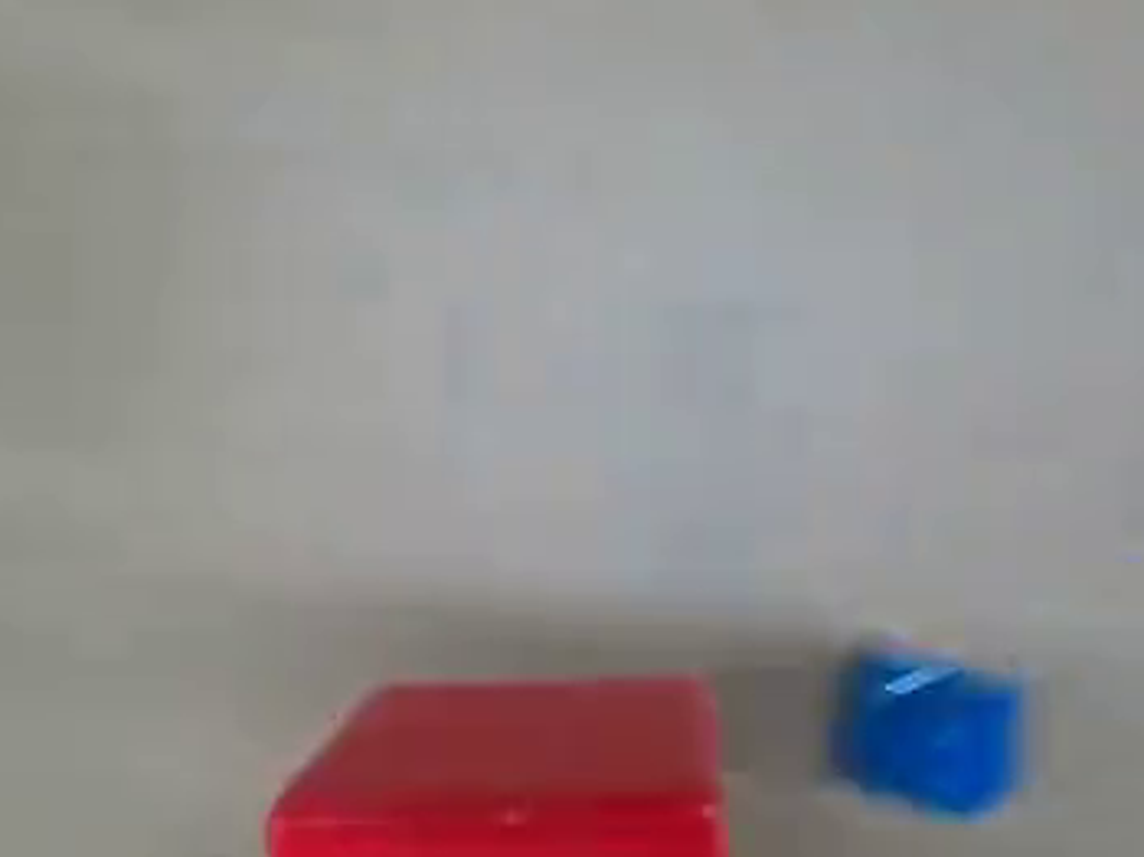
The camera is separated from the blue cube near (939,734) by 27.9 centimetres.
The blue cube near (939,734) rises 4.7 centimetres from the work surface.
